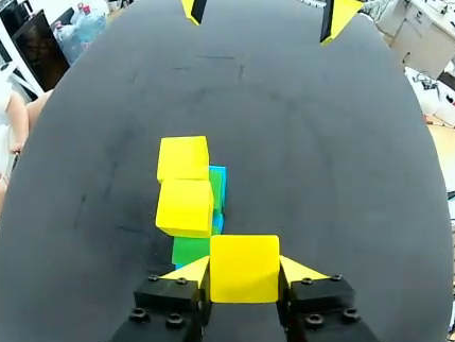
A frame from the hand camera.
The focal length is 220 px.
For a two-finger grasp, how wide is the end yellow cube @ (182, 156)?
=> approx. 33 mm
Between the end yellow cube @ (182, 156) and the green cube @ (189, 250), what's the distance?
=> approx. 62 mm
